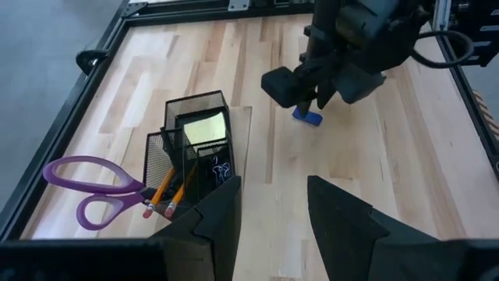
> How does the arm need to move the fingertips, in the gripper frame, to reach the orange pencil at (151, 207)?
[a] 128mm to the right, 116mm down, 154mm forward
[b] 128mm to the left, 116mm down, 154mm forward
[c] 128mm to the right, 116mm up, 154mm forward
[d] 128mm to the left, 116mm up, 154mm forward
[b] 128mm to the left, 116mm down, 154mm forward
> I need to center on the yellow sticky note. Shift left or right?
[a] right
[b] left
[b] left
> How far must I push the gripper forward so the fingertips line up with the yellow sticky note?
[a] 148mm
[b] 227mm
[c] 348mm
[d] 96mm
[c] 348mm
